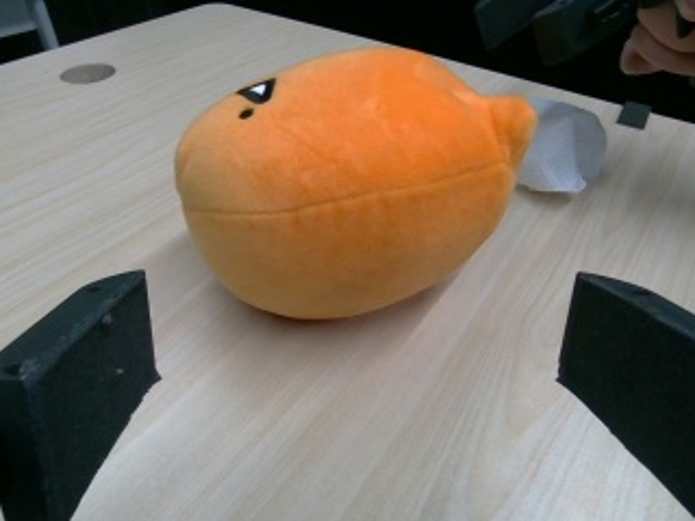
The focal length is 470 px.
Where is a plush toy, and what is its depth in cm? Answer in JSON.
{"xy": [344, 196], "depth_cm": 16.7}
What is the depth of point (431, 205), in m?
0.176
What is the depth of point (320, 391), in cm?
20.1
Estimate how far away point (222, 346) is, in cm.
21.8
